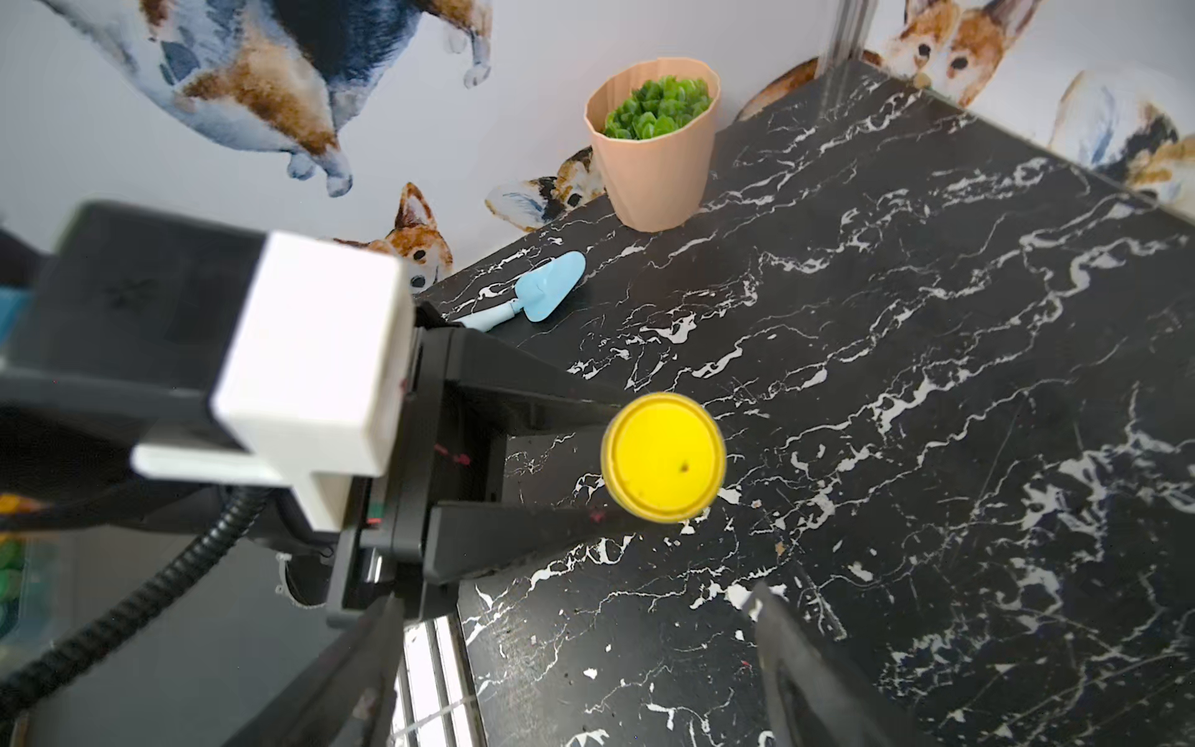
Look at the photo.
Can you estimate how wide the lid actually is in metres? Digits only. 0.034
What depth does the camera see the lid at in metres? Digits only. 0.114
